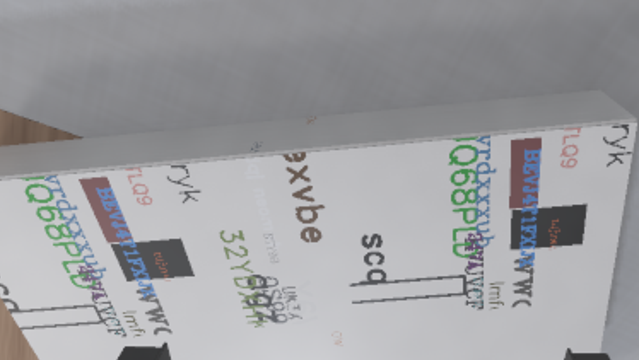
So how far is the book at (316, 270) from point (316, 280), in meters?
0.005m
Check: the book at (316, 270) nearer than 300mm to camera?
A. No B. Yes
B
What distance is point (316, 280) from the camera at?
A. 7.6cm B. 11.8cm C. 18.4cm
C
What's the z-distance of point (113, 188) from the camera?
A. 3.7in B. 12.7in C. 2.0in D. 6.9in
D
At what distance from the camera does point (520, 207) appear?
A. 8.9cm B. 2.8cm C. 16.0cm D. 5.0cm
C
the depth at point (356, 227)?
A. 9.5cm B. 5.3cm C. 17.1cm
C
